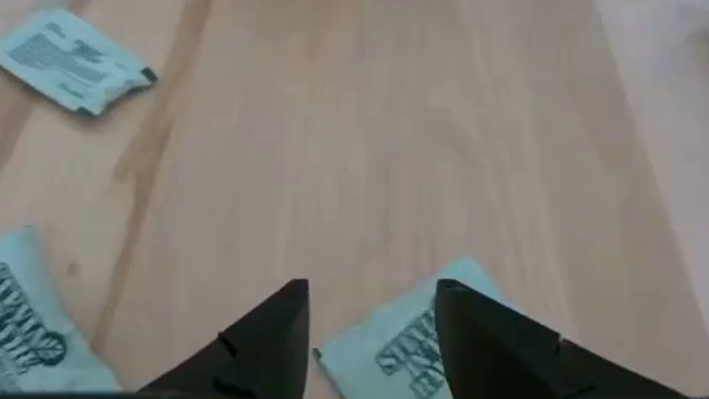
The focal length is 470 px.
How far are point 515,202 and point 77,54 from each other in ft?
0.558

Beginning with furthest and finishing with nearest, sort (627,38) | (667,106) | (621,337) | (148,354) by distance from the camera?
(627,38) > (667,106) > (621,337) > (148,354)

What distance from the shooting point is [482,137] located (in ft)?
0.614

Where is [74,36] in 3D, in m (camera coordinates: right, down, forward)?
(-0.106, -0.062, 0.173)

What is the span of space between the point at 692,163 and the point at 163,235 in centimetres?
20.8

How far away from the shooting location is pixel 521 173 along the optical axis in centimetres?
18.1

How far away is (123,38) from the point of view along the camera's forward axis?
0.179m

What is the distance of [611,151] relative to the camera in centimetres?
19.6

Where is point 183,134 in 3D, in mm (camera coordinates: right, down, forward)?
(-60, -23, 161)

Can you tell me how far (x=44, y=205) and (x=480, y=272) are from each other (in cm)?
13.9

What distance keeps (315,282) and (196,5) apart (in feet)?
0.435

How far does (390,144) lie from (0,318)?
0.134 m

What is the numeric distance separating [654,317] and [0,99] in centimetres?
23.3

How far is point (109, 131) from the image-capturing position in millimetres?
156

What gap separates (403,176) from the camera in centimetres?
17.0

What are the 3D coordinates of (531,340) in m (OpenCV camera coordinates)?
(0.028, 0.022, 0.075)

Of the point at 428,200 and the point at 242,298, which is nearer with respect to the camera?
the point at 242,298

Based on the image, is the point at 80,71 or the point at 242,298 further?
the point at 80,71

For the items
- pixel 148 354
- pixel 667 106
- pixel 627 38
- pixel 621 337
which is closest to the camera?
pixel 148 354

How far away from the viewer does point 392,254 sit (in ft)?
0.500

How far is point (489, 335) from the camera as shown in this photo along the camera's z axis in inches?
3.09

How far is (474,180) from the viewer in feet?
0.574

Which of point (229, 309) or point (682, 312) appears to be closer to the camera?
point (229, 309)
